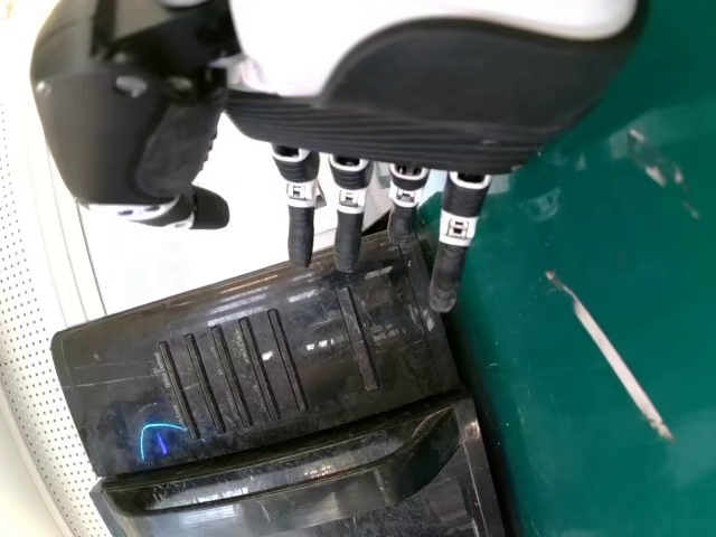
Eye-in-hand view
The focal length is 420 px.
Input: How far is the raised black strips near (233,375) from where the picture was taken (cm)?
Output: 20.4
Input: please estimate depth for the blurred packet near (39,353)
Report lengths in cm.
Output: not in the image
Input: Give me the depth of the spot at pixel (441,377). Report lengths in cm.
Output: 21.8
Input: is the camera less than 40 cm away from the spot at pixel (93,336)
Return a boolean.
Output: true
